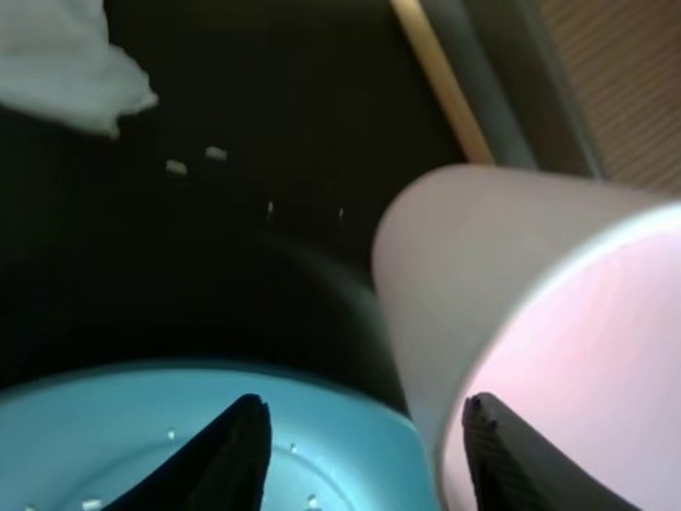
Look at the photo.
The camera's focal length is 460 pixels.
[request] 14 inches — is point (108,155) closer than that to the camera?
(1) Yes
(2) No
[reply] (1) Yes
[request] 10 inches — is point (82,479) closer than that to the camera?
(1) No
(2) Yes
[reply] (2) Yes
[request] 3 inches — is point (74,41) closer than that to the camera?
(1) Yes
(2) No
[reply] (2) No
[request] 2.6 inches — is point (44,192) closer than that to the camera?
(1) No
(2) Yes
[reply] (1) No
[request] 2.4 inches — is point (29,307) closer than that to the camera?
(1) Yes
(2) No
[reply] (2) No
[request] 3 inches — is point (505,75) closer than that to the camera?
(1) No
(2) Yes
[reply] (1) No
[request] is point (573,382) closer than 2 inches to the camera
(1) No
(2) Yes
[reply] (1) No
